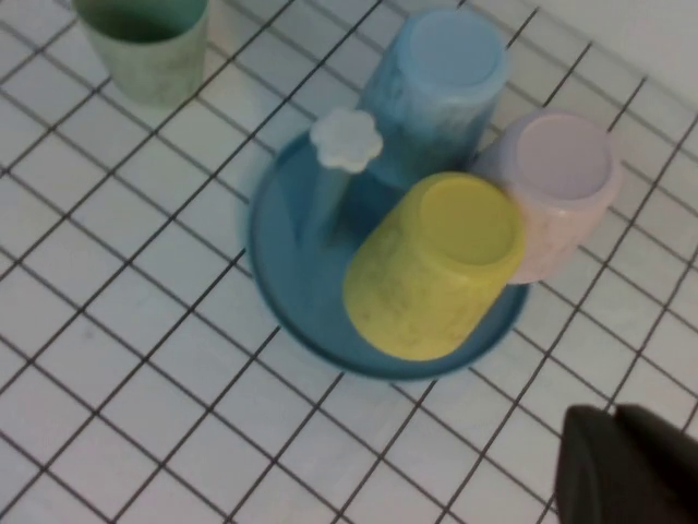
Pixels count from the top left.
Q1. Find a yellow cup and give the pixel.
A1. (436, 268)

